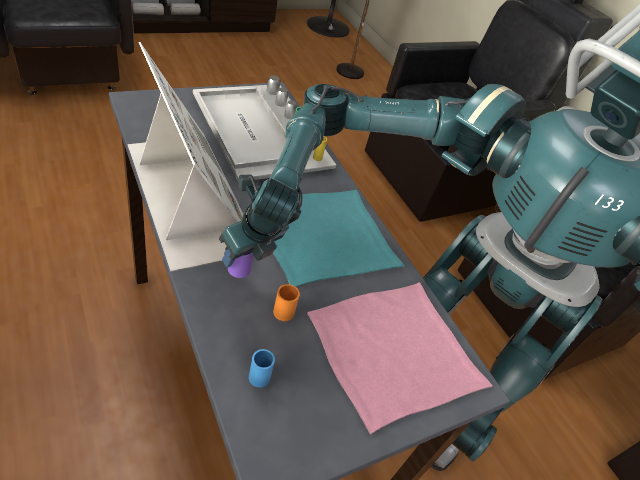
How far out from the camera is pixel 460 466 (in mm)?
1676

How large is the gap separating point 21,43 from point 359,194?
6.100 feet

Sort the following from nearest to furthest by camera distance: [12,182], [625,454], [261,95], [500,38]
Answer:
1. [261,95]
2. [625,454]
3. [12,182]
4. [500,38]

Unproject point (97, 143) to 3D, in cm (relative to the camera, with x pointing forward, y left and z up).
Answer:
(242.9, 105.5, 45.8)

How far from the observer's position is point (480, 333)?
6.829 feet

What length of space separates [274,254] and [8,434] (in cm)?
103.3

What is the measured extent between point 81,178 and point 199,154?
150.4cm

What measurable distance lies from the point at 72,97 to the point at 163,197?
6.101ft

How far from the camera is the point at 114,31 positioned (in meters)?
2.387

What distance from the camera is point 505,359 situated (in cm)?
124.1

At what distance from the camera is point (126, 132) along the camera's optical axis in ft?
4.242

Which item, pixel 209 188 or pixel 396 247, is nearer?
pixel 209 188

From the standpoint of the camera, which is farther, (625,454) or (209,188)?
(625,454)

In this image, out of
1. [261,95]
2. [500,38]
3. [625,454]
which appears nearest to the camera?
[261,95]

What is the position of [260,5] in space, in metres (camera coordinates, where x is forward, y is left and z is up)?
(3.362, 0.390, 1.539)

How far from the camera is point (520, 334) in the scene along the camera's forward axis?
123.8 centimetres

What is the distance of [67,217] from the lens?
2.080 metres

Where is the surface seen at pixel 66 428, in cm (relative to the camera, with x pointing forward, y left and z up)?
(152.1, 75.2, -55.9)

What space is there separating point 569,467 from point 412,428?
1.193 meters

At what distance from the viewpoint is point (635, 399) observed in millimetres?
2003

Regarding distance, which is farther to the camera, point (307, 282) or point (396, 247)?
point (396, 247)

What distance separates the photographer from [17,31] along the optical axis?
87.16 inches

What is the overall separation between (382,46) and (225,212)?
117.12 inches
